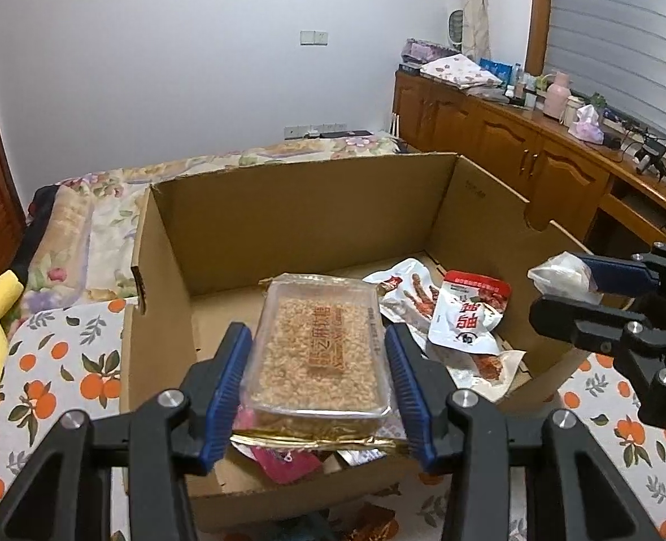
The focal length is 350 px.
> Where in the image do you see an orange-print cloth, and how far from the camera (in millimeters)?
[59, 376], 230 mm
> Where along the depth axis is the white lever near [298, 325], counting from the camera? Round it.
Can't see any white lever
